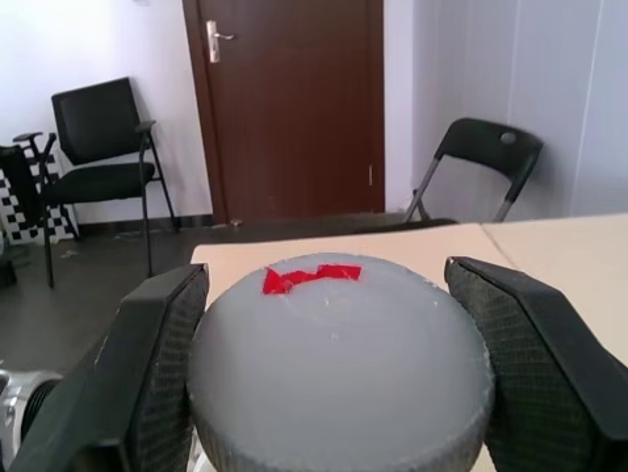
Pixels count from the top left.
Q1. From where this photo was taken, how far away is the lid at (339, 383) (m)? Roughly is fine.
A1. 0.08 m.

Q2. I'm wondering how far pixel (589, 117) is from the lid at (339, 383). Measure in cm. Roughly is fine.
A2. 117 cm.

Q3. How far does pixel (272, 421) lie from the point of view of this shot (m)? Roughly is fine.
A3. 0.07 m.

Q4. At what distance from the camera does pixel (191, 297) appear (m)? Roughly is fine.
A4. 0.09 m.

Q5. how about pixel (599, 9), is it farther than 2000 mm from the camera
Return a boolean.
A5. False

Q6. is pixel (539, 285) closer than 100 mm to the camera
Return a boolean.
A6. True

